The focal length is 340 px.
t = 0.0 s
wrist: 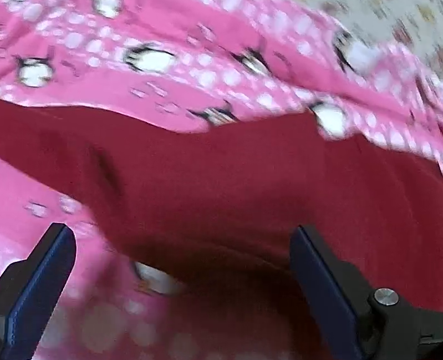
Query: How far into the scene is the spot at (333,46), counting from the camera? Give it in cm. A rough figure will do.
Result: 32
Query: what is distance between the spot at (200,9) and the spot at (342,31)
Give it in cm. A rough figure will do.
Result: 16
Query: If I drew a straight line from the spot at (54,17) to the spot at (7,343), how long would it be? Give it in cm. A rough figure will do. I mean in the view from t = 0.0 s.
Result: 35
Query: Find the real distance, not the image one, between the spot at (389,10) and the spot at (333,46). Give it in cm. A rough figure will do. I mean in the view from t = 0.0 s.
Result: 10
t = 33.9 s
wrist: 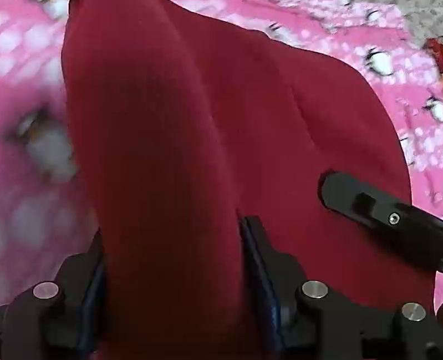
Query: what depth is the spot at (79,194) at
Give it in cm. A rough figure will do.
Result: 18
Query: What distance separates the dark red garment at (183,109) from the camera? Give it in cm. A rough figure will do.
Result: 10
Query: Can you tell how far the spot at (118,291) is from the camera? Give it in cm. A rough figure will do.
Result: 9
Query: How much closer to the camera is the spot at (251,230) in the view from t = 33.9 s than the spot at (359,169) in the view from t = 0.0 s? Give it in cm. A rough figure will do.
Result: 13
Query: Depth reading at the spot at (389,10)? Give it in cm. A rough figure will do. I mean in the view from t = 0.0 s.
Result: 33
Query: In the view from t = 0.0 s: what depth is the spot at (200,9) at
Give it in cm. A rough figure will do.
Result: 34
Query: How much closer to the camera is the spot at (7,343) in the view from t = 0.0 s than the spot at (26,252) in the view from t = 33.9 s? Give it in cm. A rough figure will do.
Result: 9
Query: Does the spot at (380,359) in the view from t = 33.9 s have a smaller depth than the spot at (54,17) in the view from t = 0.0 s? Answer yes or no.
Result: Yes.
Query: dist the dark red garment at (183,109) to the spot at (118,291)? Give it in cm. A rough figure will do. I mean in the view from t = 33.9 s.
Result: 6
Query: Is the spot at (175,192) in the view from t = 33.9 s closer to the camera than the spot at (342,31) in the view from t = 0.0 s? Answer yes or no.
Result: Yes.
